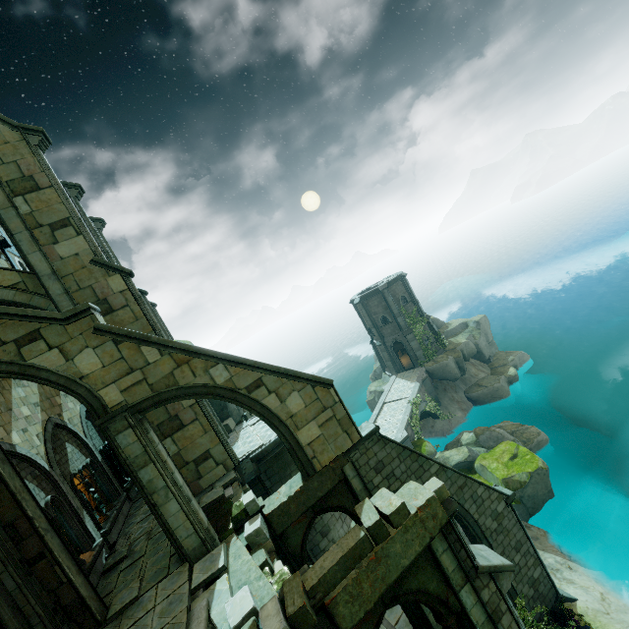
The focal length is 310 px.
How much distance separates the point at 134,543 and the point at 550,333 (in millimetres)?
63847

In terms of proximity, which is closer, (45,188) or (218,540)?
(218,540)

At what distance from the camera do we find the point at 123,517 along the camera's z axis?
46.0 ft

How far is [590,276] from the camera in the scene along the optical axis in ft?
194

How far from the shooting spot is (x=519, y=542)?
42.0 feet

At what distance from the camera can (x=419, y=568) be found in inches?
265

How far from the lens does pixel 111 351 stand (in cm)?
862

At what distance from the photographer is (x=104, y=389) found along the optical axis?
8.46 m

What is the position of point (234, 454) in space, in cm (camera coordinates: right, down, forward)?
(-342, 599, 1345)

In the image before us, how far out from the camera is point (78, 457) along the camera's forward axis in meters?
13.8

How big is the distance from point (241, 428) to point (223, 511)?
26.3ft

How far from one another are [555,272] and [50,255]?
3421 inches

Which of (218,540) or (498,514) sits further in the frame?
(498,514)

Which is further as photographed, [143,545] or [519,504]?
[519,504]

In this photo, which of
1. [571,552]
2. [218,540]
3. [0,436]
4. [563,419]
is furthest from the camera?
[563,419]

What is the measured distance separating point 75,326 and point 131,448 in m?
3.59

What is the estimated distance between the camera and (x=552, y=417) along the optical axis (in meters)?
29.4

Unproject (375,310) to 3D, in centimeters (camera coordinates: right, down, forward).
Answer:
(687, -49, 3516)

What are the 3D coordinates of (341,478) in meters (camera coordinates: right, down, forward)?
(0.90, 5.43, 10.45)

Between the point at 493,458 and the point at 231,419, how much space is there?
16.8 metres

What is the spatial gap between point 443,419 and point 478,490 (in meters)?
19.3

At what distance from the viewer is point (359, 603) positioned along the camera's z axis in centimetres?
601

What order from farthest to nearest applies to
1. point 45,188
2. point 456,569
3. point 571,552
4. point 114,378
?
point 571,552 > point 45,188 > point 114,378 > point 456,569
